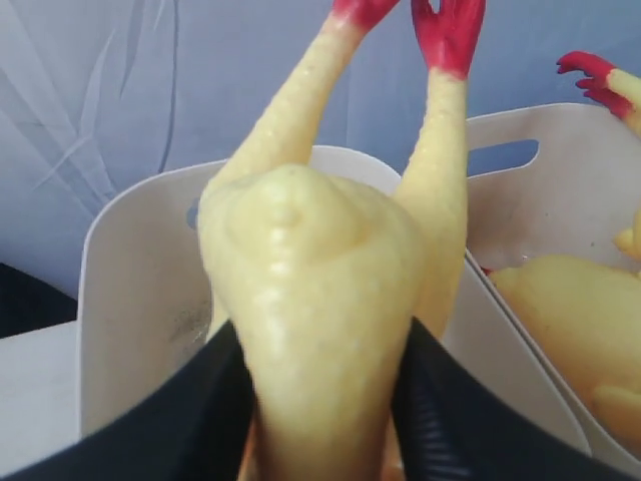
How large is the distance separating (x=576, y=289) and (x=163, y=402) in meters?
0.24

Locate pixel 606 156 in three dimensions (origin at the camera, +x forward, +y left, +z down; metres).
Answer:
(0.367, -0.211, -0.045)

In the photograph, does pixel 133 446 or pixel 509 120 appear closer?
pixel 133 446

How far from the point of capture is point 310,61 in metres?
0.19

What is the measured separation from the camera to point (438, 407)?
78 mm

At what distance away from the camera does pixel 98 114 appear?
42.5 cm

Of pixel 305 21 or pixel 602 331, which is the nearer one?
pixel 602 331

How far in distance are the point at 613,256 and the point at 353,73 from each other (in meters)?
0.27

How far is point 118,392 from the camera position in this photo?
0.23 m

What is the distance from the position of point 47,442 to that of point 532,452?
33.8 centimetres

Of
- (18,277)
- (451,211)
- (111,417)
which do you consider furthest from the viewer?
(18,277)

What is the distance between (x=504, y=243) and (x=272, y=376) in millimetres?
384

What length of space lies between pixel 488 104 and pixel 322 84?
1.386 feet

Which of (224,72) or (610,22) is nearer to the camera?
(224,72)

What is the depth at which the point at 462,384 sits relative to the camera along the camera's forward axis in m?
0.09

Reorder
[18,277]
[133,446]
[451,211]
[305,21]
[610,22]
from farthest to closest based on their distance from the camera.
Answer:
[18,277]
[610,22]
[305,21]
[451,211]
[133,446]

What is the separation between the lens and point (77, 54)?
38.4 centimetres

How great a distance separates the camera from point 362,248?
10.0 centimetres

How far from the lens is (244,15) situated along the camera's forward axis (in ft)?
1.30

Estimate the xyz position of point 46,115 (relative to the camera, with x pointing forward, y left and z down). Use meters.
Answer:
(0.416, 0.228, -0.085)

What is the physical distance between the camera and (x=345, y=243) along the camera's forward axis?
9.8 cm

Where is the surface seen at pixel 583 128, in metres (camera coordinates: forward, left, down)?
(0.366, -0.194, -0.065)

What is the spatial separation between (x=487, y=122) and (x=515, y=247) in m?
0.14
